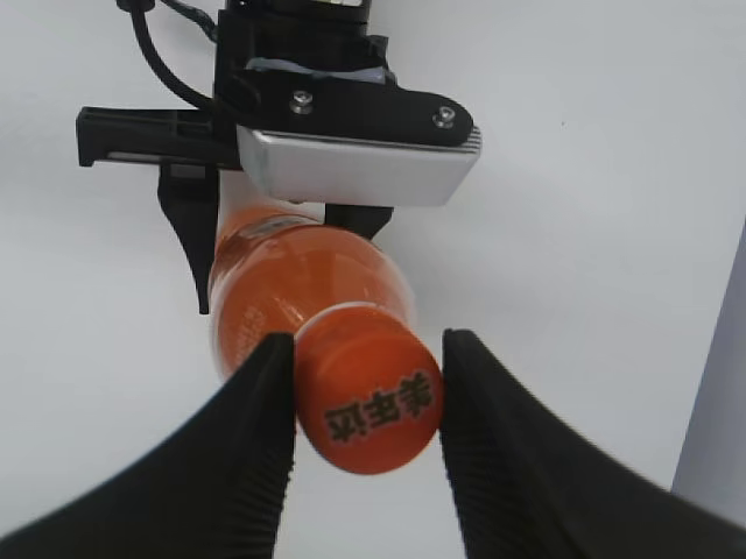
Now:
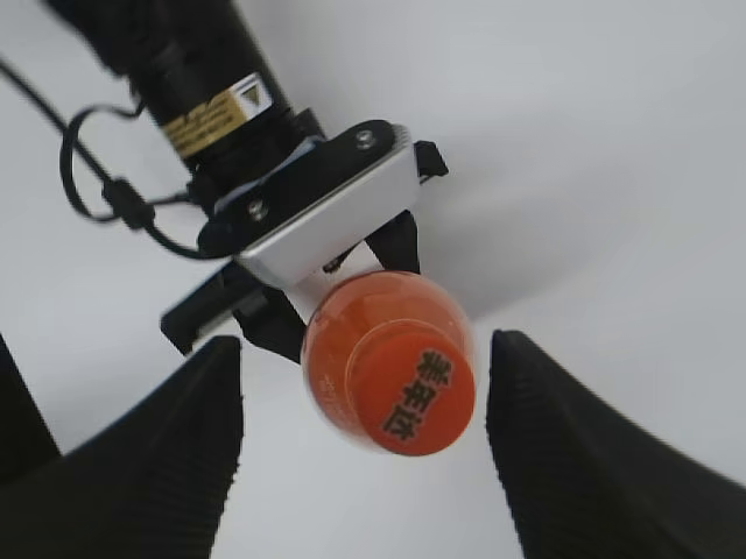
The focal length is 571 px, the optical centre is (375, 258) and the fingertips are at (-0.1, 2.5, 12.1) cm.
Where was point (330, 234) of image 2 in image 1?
[346, 179]
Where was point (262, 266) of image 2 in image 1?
[265, 159]
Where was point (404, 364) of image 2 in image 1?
[389, 369]
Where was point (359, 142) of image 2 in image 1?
[438, 116]
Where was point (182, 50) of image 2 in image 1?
out of view
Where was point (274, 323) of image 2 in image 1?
[200, 206]
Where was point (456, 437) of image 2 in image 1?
[394, 467]
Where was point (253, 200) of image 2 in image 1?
[303, 90]
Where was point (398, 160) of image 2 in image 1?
[457, 159]
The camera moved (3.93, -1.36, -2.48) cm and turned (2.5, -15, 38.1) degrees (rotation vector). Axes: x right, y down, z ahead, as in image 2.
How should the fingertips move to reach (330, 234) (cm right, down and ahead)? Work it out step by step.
Same point in image 1: (346, 179)
Lens distortion: small
Corrected for the turn = (346, 179) rotated by (-2.5, 15, -38.1) degrees = (451, 189)
Shift in x = 451 - 330 = 121 px
Pixels from centre = 451 - 375 = 76 px
Depth = (focal length · move right - pixels from centre · move ahead) / shift = (571 · 3.93 - 76 · (-2.48)) / 121 = (2244.03 - (-188.48)) / 121 = 2432.51 / 121 = 20.1 cm
Right of the camera = (x - centre x) · depth / focal length = (330 - 375) · 20.1 / 571 = -1.6 cm
Down from the camera = (y - centre y) · depth / focal length = (234 - 258) · 20.1 / 571 = -0.8 cm
Offset = (right, down, depth) - fingertips = (-1.6, -0.8, 20.1) - (-0.1, 2.5, 12.1) = (-1.5, -3.3, 8.0) cm
Between the fingers? no
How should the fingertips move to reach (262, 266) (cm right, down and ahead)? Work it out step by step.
Same point in image 1: (265, 159)
Lens distortion: small
Corrected for the turn = (265, 159) rotated by (-2.5, 15, -38.1) degrees = (377, 224)
Shift in x = 377 - 262 = 115 px
Pixels from centre = 377 - 375 = 2 px
Depth = (focal length · move right - pixels from centre · move ahead) / shift = (571 · 3.93 - 2 · (-2.48)) / 115 = (2244.03 - (-4.96)) / 115 = 2248.99 / 115 = 19.6 cm
Right of the camera = (x - centre x) · depth / focal length = (262 - 375) · 19.6 / 571 = -3.9 cm
Down from the camera = (y - centre y) · depth / focal length = (266 - 258) · 19.6 / 571 = 0.3 cm
Offset = (right, down, depth) - fingertips = (-3.9, 0.3, 19.6) - (-0.1, 2.5, 12.1) = (-3.8, -2.2, 7.5) cm
Between the fingers? no
